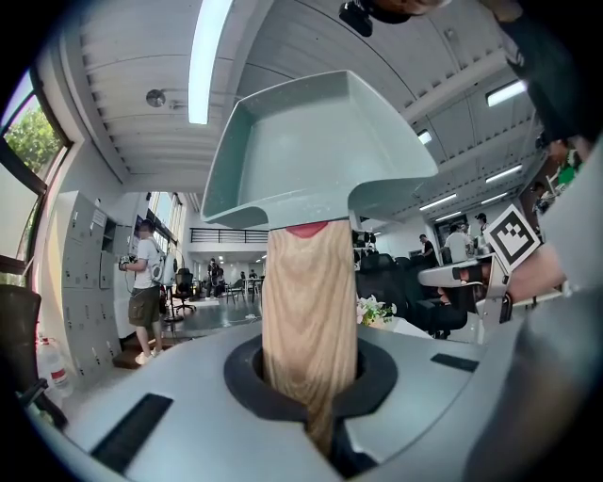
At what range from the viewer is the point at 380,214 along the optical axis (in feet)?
14.885

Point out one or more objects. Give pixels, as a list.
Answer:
- light wood-grain handle (309, 320)

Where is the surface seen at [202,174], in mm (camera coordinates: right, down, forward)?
(-1820, -1204, 2083)

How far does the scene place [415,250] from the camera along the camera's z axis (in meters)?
5.115

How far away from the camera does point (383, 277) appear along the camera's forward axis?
125.7 cm

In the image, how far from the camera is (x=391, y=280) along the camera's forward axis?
122.0 centimetres

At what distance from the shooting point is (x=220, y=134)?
4.355 feet

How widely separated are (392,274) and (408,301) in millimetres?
347

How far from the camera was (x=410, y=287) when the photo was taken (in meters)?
1.223

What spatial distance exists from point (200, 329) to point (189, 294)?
1807 mm

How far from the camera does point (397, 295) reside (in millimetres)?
1171

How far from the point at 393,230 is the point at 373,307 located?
20.811 feet

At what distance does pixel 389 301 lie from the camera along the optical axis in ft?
3.863

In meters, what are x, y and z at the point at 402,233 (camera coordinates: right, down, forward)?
(4.269, -0.338, 5.420)
